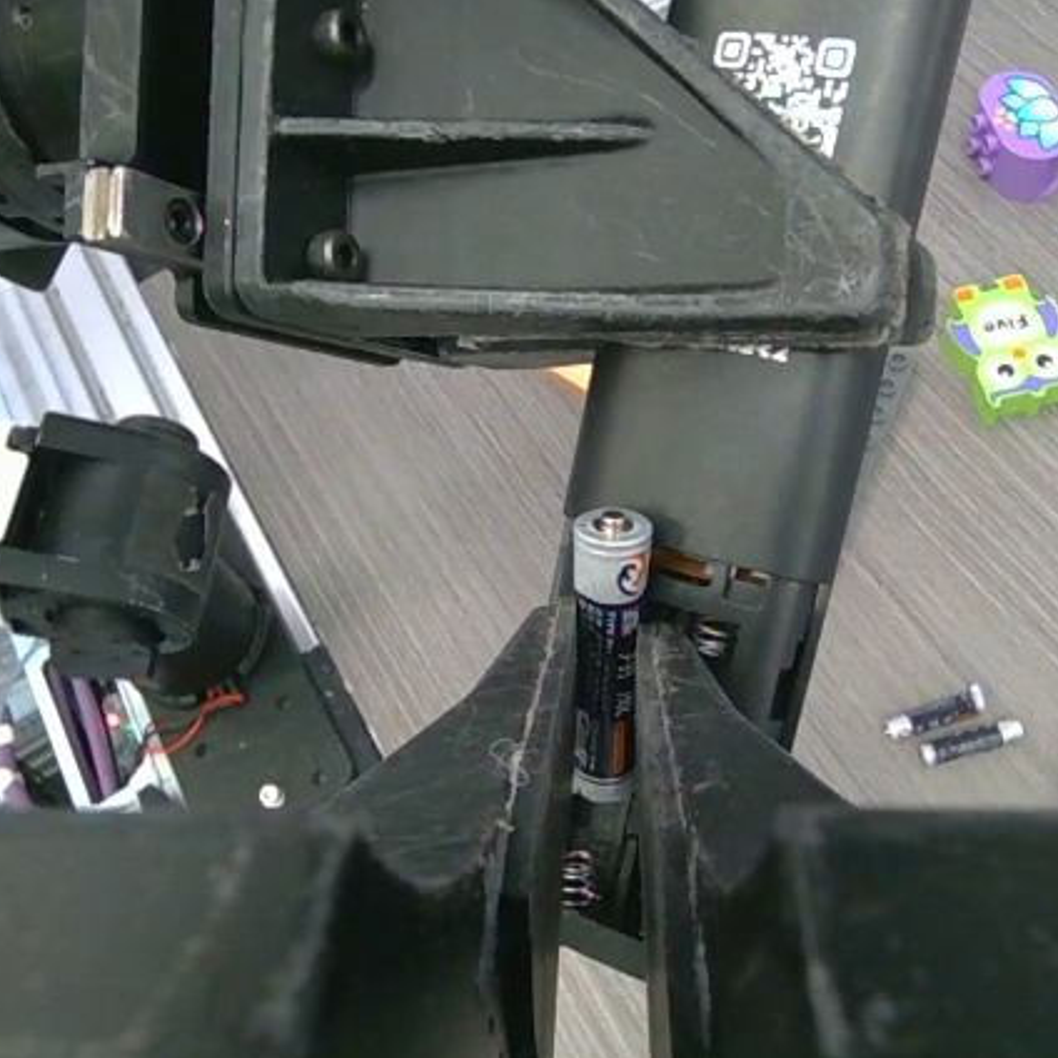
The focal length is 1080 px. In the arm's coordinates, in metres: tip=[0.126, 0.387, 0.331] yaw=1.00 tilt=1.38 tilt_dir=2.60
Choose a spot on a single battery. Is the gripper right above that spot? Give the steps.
Single battery: at (610, 640)
Spot straight below the gripper: (602, 639)
Error right in the picture ~ 0.003 m
Error up in the picture ~ -0.004 m
Picture right, in the arm's axes = (cos(yaw), sin(yaw)) = (cos(1.00), sin(1.00)) = (0.540, 0.841)
Picture up, in the arm's axes = (-sin(yaw), cos(yaw)) = (-0.841, 0.540)
Move = error right * picture right + error up * picture up = 0.003 * (0.540, 0.841) + (-0.004) * (-0.841, 0.540) = (0.005, 0.000) m
Target = tip + move = (0.126, 0.387) + (0.005, 0.000) = (0.131, 0.387) m
Distance to move = sqrt(0.005**2 + 0.000**2) = 0.005 m
Lined up (within 0.02 m)? 0.005 < 0.02, so yes
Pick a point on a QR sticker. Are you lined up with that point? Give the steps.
QR sticker: at (789, 71)
Spot straight below the gripper: (602, 639)
Error right in the picture ~ 0.029 m
Error up in the picture ~ 0.055 m
Picture right, in the arm's axes = (cos(yaw), sin(yaw)) = (cos(1.00), sin(1.00)) = (0.540, 0.841)
Picture up, in the arm's axes = (-sin(yaw), cos(yaw)) = (-0.841, 0.540)
Move = error right * picture right + error up * picture up = 0.029 * (0.540, 0.841) + 0.055 * (-0.841, 0.540) = (-0.031, 0.054) m
Target = tip + move = (0.126, 0.387) + (-0.031, 0.054) = (0.095, 0.441) m
Distance to move = sqrt((-0.031)**2 + 0.054**2) = 0.062 m
Lined up (within 0.02 m)? 0.062 >= 0.02, so no
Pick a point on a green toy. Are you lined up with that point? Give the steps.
Green toy: at (1016, 348)
Spot straight below the gripper: (602, 639)
Error right in the picture ~ 0.153 m
Error up in the picture ~ 0.258 m
Picture right, in the arm's axes = (cos(yaw), sin(yaw)) = (cos(1.00), sin(1.00)) = (0.540, 0.841)
Picture up, in the arm's axes = (-sin(yaw), cos(yaw)) = (-0.841, 0.540)
Move = error right * picture right + error up * picture up = 0.153 * (0.540, 0.841) + 0.258 * (-0.841, 0.540) = (-0.134, 0.268) m
Target = tip + move = (0.126, 0.387) + (-0.134, 0.268) = (-0.008, 0.655) m
Distance to move = sqrt((-0.134)**2 + 0.268**2) = 0.300 m
Lined up (within 0.02 m)? 0.300 >= 0.02, so no
